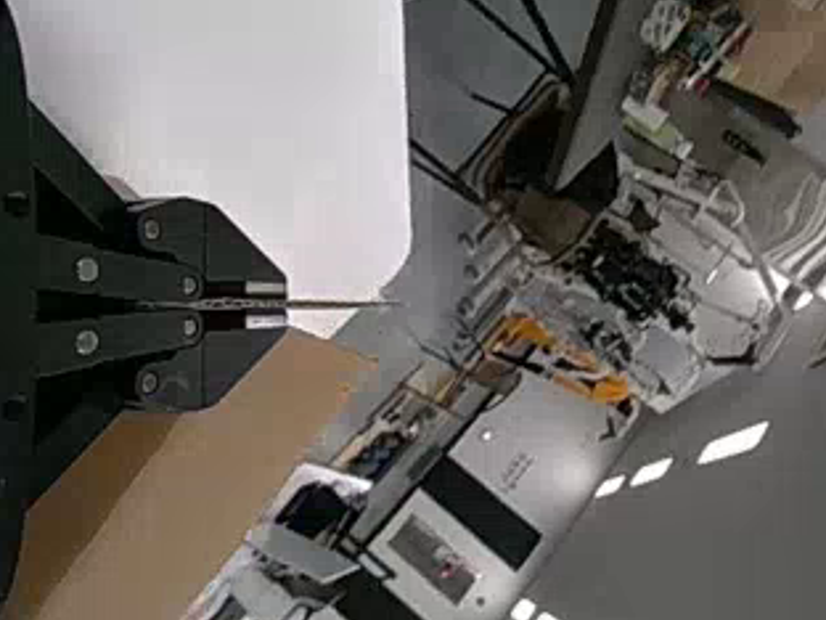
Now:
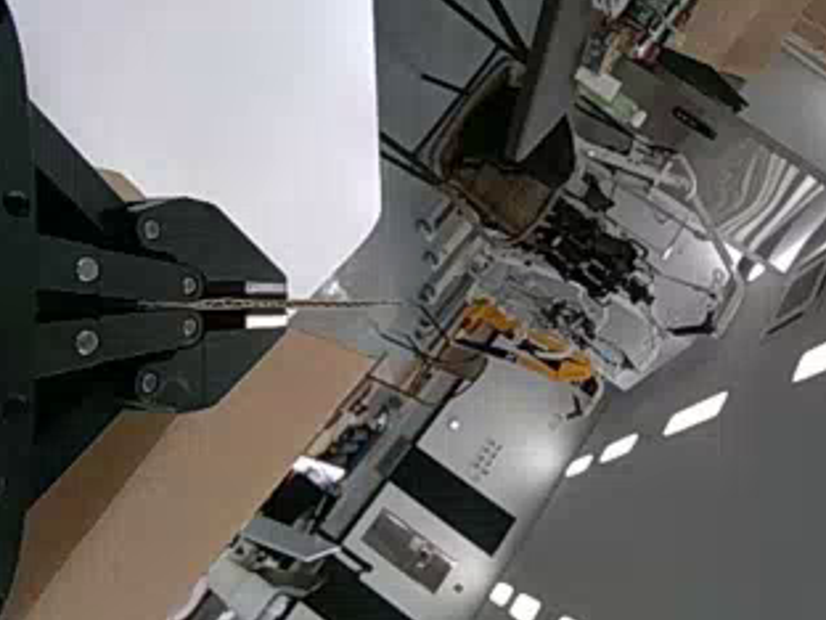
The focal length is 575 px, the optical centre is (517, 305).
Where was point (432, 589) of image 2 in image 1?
[455, 601]
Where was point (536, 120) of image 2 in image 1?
[579, 148]
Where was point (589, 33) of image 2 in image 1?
[638, 61]
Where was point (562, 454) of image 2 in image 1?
[594, 473]
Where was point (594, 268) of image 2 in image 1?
[633, 292]
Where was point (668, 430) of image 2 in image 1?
[704, 458]
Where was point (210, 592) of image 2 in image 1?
[232, 597]
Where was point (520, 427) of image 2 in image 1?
[552, 443]
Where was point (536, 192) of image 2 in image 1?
[577, 216]
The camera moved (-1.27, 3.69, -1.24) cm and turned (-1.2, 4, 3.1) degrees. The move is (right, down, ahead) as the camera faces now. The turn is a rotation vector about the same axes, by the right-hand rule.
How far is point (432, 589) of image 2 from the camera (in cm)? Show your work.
In image 1: (455, 601)
Lens distortion: small
With the camera's turn undone = (455, 601) rotated by (1.2, -4, -3.1) degrees = (431, 592)
Disparity in y = 592 - 589 = 3 px, too small to triangulate
Depth ≈ 905.6 cm
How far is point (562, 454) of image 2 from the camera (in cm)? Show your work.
In image 1: (594, 473)
Lens distortion: small
With the camera's turn undone = (594, 473) rotated by (1.2, -4, -3.1) degrees = (562, 456)
Disparity in y = 456 - 454 = 2 px, too small to triangulate
Depth ≈ 970.5 cm
